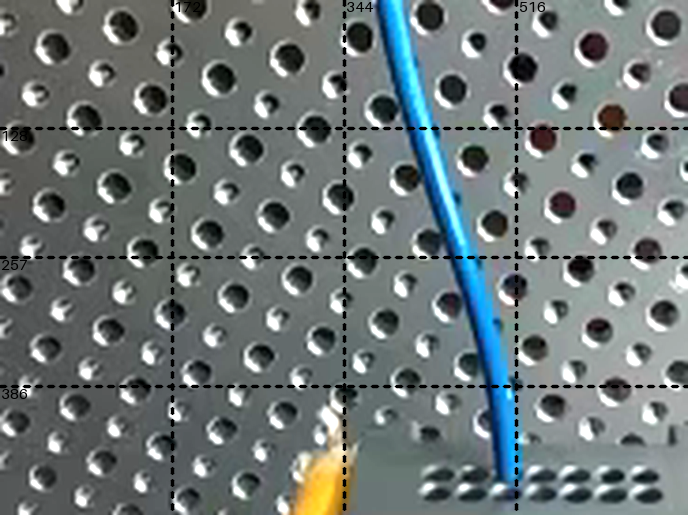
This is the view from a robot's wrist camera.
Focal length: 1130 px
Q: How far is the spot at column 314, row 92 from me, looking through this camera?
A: about 0.319 m
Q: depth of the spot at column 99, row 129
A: about 0.333 m
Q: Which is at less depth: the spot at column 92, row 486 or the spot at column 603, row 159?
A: the spot at column 603, row 159
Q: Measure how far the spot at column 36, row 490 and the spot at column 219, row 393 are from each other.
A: about 0.071 m
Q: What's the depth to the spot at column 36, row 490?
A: about 0.375 m
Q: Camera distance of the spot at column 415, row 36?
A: about 0.309 m
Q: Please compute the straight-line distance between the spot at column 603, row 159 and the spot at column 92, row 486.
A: about 0.191 m
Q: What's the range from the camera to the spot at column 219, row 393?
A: about 0.354 m
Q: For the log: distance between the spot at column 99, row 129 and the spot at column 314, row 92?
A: about 0.061 m
